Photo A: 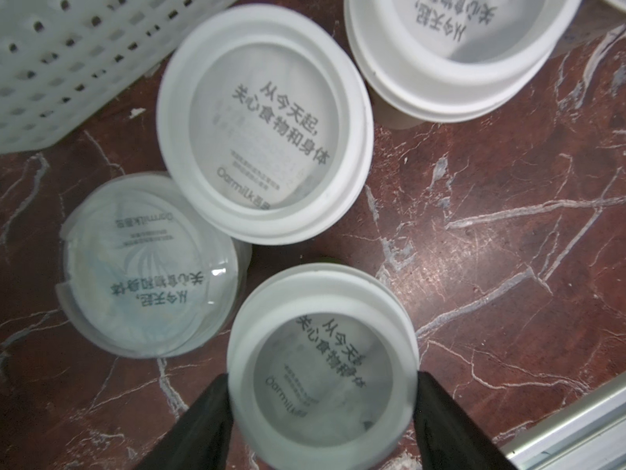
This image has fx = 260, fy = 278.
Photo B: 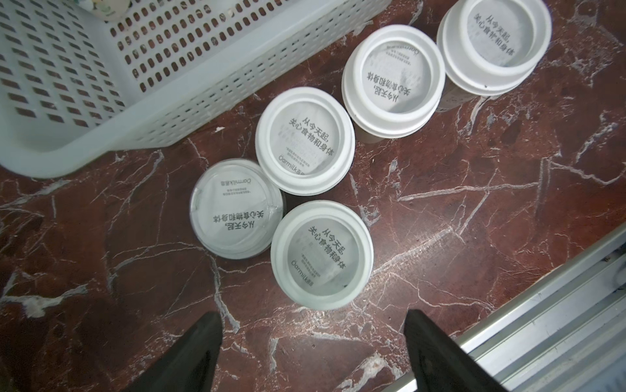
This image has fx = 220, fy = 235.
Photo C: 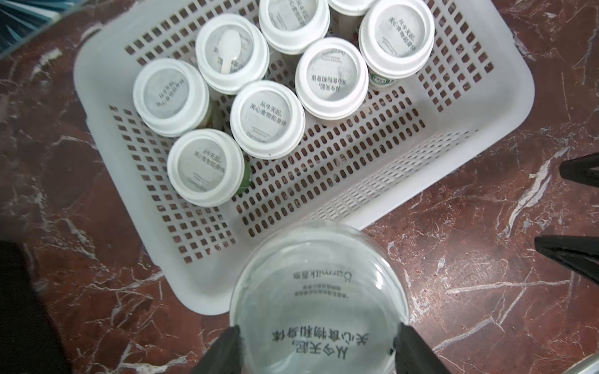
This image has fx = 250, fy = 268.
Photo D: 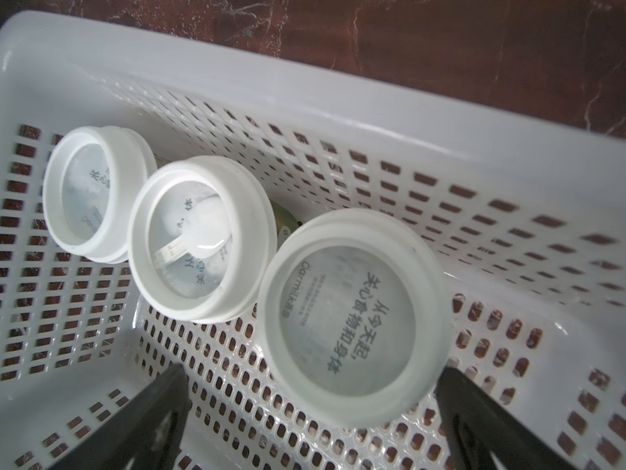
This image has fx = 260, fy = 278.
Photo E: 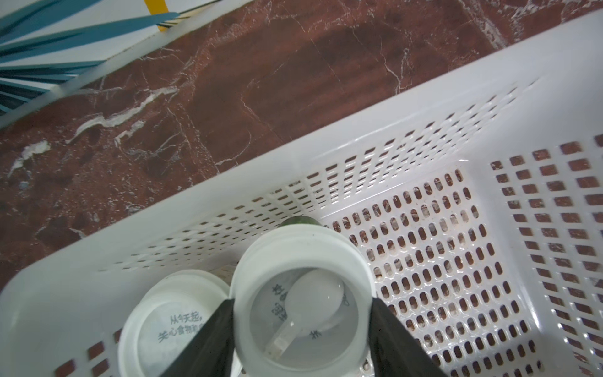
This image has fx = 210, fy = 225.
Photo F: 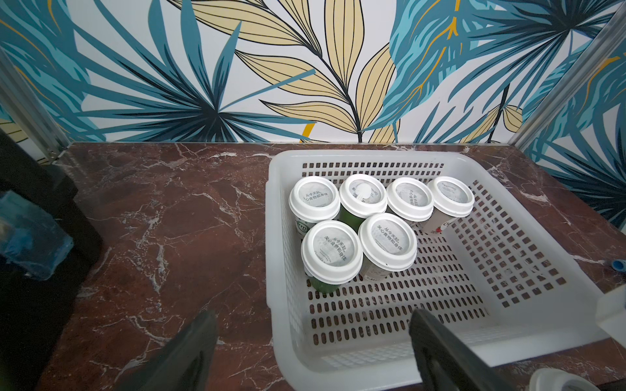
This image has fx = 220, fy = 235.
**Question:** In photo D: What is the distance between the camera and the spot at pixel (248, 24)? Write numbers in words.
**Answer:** twenty centimetres

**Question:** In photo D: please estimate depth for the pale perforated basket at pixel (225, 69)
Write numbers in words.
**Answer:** eight centimetres

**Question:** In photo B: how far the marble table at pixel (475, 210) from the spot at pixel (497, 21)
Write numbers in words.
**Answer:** fifteen centimetres

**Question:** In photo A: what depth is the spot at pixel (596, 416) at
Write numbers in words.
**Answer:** seventeen centimetres

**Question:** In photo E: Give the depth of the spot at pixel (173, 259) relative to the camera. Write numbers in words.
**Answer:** fifteen centimetres

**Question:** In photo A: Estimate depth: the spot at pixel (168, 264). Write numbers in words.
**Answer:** eleven centimetres

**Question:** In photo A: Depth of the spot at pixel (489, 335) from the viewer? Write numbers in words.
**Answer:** seventeen centimetres

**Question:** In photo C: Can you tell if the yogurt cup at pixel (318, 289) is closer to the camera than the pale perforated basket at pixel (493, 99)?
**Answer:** yes

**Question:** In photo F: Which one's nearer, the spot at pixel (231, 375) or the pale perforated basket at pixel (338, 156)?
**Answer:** the spot at pixel (231, 375)

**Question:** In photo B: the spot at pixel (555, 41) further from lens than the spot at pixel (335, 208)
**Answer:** yes

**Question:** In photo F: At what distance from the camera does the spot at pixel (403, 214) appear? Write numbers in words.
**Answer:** thirty-one centimetres

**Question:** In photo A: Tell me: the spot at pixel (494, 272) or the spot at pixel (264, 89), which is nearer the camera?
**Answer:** the spot at pixel (264, 89)

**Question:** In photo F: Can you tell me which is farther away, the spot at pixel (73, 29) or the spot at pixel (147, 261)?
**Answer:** the spot at pixel (73, 29)

